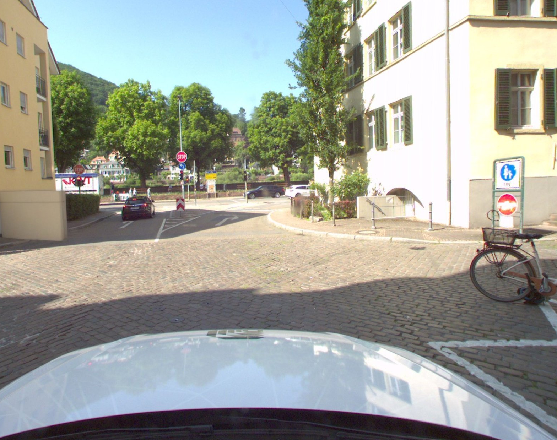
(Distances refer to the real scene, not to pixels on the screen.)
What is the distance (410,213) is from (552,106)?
5.72 meters

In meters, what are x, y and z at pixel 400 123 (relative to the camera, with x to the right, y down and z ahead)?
(4.93, -3.99, 14.98)

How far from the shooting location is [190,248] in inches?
365

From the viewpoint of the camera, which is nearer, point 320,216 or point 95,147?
point 320,216

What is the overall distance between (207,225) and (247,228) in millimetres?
2400

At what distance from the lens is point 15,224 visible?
13.7 meters

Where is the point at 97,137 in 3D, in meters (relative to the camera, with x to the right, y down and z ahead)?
(-23.13, -10.37, 40.53)

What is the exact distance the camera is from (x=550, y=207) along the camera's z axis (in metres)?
12.5

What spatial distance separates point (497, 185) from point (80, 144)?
45.8 meters

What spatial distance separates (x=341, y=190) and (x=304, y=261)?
31.7 ft

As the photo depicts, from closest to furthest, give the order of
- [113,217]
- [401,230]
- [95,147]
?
[401,230], [113,217], [95,147]

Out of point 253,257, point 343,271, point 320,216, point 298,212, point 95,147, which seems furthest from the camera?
point 95,147

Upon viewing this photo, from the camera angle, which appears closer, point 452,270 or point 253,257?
point 452,270

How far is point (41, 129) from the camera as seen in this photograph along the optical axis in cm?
1954

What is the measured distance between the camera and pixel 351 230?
11.8 metres

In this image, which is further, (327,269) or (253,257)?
(253,257)

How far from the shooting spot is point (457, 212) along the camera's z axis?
1221 cm

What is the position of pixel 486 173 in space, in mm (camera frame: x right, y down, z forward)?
(6348, -1484, 11743)

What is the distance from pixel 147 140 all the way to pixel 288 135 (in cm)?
1989

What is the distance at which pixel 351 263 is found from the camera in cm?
724

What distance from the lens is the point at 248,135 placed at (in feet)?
185

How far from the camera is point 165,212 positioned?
25.0 meters

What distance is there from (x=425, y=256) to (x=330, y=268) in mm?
2519
